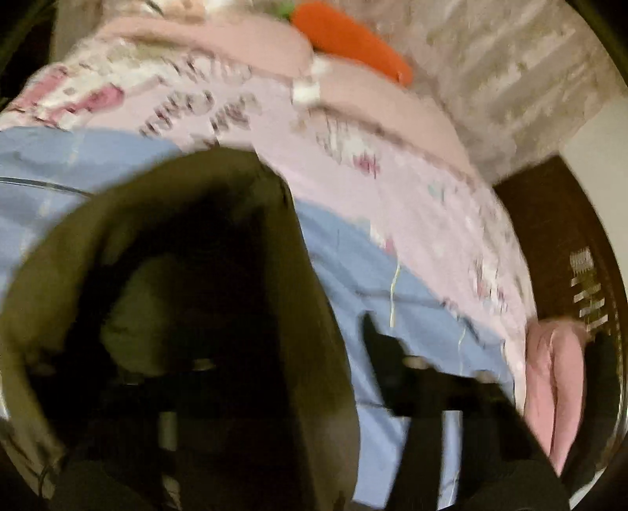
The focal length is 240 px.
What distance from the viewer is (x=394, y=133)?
1.796ft

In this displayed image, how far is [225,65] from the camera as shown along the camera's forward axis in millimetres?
395

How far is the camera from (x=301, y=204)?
29.1 cm

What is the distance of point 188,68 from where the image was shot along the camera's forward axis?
33.8 cm

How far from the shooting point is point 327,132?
1.402ft

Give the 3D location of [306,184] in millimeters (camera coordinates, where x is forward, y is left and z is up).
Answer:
(329, 5, 99)

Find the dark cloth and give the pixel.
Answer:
(177, 295)

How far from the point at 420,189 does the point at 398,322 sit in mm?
349

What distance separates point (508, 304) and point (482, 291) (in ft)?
0.647

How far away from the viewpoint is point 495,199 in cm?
95.0

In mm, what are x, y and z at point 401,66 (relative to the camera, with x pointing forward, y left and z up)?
(619, -327, 675)

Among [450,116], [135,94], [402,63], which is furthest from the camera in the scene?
[450,116]

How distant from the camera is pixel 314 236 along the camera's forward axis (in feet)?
0.917

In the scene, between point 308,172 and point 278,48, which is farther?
point 278,48

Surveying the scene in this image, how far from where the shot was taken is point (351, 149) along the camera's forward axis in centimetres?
43.8

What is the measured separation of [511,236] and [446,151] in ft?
1.972

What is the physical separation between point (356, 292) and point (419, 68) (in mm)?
945

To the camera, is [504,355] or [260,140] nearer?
[260,140]
